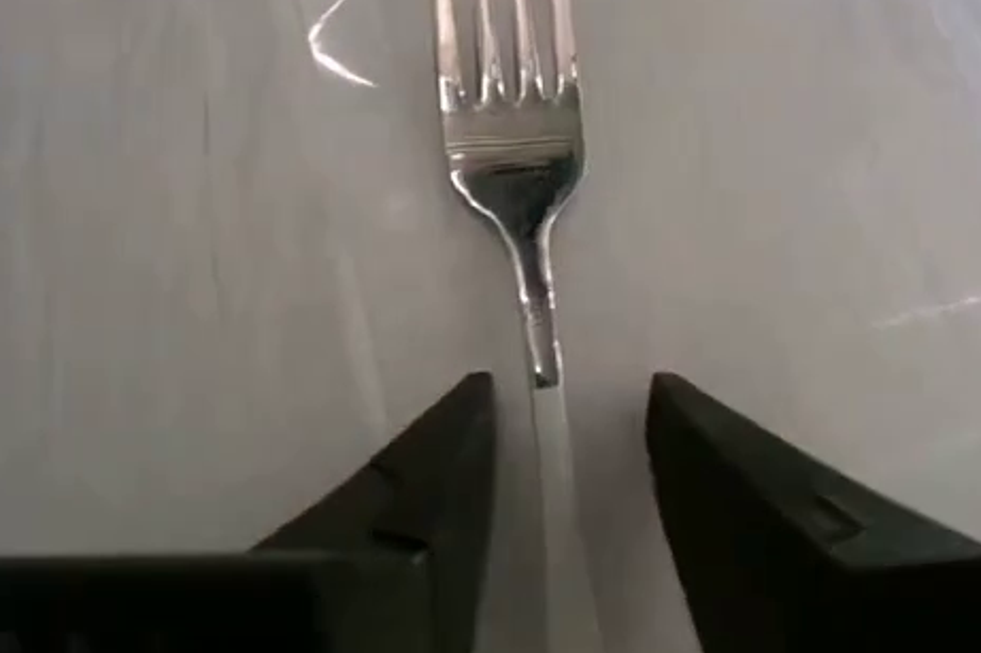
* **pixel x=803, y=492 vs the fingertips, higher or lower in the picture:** lower
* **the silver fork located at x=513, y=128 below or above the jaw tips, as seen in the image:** above
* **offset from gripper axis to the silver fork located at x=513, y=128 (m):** 0.01 to the left, 0.04 up
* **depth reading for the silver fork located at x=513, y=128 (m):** 0.12
